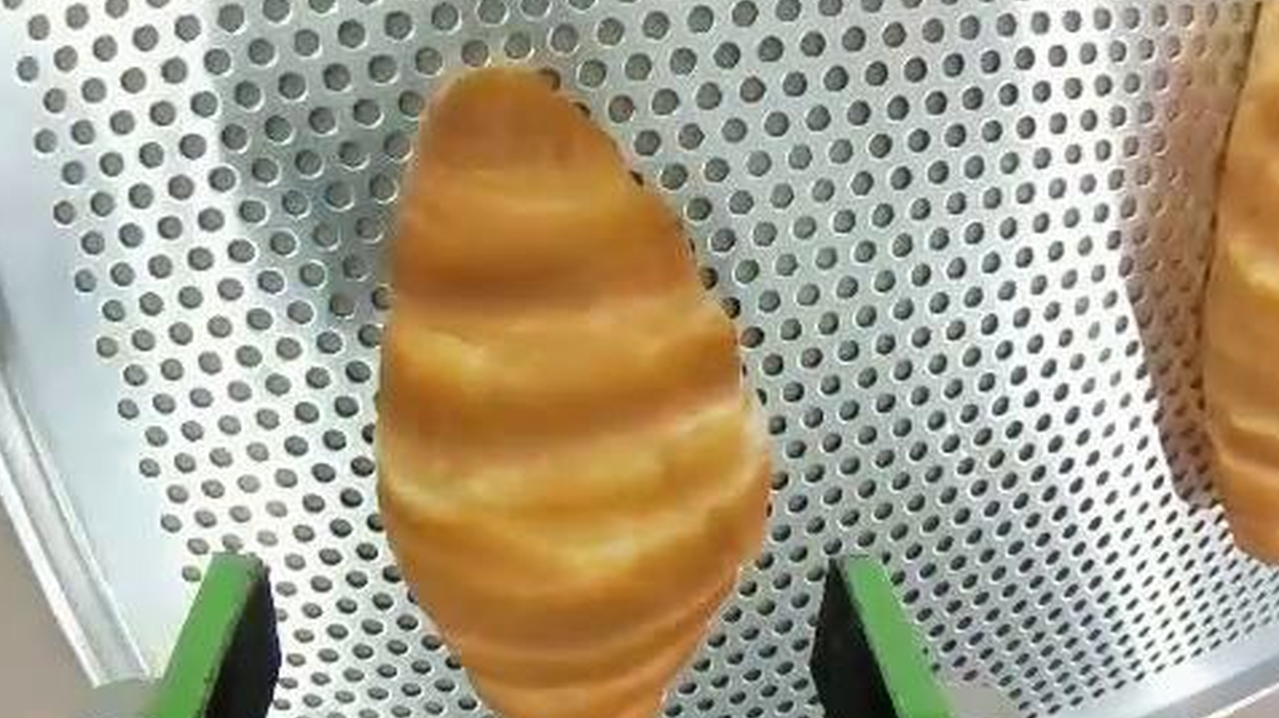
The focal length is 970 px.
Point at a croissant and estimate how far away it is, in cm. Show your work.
Pixel: (567, 435)
Edge pixels: (382, 503), (729, 321)
Size in pixels = √((729 − 382)² + (503 − 321)²) = 392 px
Actual size ≈ 6.4 cm
Distance from the camera = focal length × actual size / size in pixels = 970 × 6.4 / 392 = 15.8 cm
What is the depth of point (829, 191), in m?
0.18
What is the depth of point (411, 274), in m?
0.15
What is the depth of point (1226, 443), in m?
0.19
